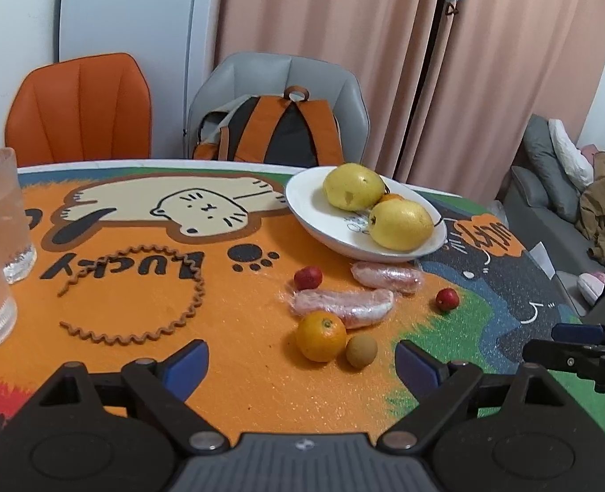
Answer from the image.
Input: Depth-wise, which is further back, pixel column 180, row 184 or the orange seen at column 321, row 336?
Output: Looks like pixel column 180, row 184.
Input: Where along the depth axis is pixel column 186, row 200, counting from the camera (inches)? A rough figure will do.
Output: I'd estimate 16 inches.
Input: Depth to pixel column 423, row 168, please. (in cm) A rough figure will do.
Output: It's roughly 173 centimetres from the lens.
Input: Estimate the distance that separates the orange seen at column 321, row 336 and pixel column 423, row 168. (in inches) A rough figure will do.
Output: 67 inches
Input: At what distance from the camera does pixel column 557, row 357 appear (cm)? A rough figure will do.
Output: Somewhere near 16 centimetres.
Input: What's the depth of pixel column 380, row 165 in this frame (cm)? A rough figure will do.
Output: It's roughly 171 centimetres from the lens.
